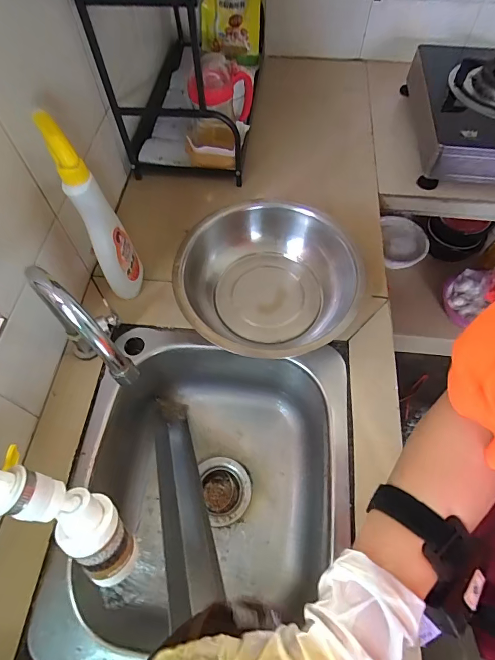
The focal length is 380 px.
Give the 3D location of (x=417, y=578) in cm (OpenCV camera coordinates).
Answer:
(11.2, 16.4, 25.3)

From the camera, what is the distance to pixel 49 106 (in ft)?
1.73

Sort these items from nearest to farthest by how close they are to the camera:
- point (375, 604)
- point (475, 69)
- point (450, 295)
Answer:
point (375, 604), point (475, 69), point (450, 295)

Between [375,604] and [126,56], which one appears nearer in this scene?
[375,604]

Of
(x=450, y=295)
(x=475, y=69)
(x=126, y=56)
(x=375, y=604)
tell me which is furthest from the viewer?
(x=450, y=295)

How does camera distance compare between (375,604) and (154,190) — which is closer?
(375,604)

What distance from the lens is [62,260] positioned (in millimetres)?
592

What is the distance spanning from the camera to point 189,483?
0.57 metres

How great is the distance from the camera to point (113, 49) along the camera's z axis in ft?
1.94

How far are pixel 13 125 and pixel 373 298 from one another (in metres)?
0.54

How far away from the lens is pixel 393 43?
0.88 meters

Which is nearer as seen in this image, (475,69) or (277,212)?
(277,212)

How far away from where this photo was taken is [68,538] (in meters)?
0.27

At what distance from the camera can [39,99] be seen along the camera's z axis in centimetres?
50.8

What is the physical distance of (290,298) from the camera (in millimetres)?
639

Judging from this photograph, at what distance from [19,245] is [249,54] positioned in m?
0.74

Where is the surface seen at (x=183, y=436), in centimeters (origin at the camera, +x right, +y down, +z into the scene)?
(-10.7, 17.9, 64.2)

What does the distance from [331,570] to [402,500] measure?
0.07 meters

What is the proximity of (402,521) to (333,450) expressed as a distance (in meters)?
0.26

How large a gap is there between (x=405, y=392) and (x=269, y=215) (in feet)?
2.81

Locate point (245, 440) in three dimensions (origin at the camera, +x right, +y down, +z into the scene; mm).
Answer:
(-4, 199, 691)

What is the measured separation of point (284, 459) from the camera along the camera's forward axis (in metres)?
0.67

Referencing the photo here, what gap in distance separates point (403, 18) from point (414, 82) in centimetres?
13.1
